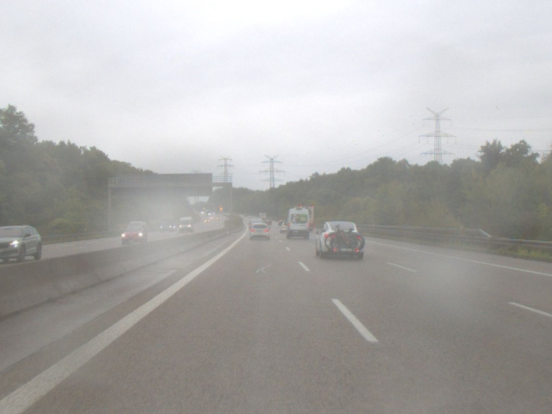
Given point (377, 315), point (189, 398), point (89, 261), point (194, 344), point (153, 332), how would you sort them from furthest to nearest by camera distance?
1. point (89, 261)
2. point (377, 315)
3. point (153, 332)
4. point (194, 344)
5. point (189, 398)

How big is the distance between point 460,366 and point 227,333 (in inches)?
143

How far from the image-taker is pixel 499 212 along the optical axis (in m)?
56.8

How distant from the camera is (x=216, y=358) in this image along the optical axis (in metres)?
9.15

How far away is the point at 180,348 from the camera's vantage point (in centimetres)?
983

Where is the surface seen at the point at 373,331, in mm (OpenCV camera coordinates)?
(1376, 1689, 11375)

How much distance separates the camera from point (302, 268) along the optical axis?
2729 cm

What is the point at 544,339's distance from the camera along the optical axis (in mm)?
10817

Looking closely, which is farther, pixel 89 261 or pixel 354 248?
pixel 354 248

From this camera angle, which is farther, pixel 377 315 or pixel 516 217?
pixel 516 217

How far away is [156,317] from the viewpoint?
42.5ft

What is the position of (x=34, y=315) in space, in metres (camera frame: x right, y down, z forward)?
(-4.10, 1.75, 13.64)

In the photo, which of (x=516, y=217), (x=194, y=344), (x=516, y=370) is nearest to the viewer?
(x=516, y=370)

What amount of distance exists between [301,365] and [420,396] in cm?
183

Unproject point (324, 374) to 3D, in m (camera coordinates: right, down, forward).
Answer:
(0.49, 1.62, 8.11)

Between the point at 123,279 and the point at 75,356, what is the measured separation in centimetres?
1347

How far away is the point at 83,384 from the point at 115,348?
2.20 m

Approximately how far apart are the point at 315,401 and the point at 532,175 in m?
55.4

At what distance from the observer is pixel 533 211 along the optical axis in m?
52.5

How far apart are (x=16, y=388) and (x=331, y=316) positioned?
265 inches

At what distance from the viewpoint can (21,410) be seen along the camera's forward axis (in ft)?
21.6

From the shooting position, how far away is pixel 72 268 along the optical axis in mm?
18483

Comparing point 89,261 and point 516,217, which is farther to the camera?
point 516,217
